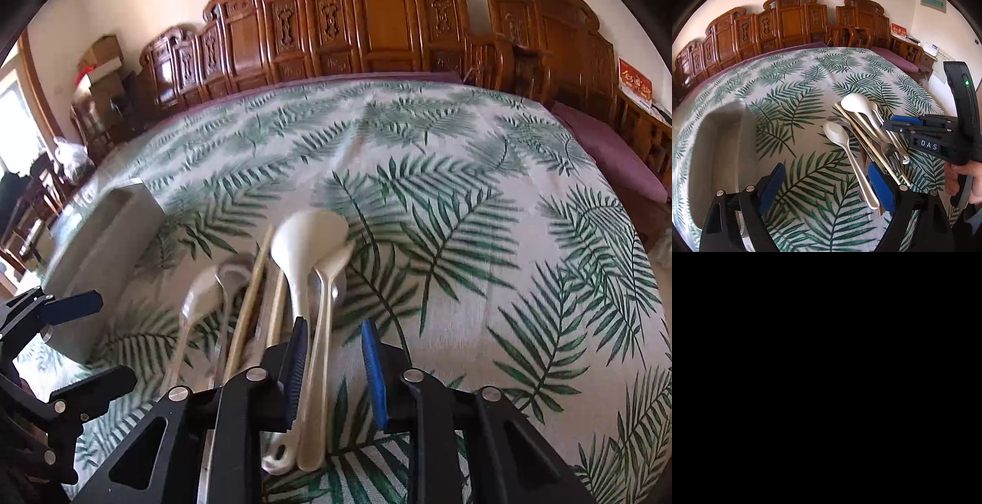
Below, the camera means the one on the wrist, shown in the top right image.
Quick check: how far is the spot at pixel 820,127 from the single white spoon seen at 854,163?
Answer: 8.0 centimetres.
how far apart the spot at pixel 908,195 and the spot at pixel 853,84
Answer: 27.6 centimetres.
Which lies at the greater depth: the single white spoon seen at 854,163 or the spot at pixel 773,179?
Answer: The single white spoon seen at 854,163.
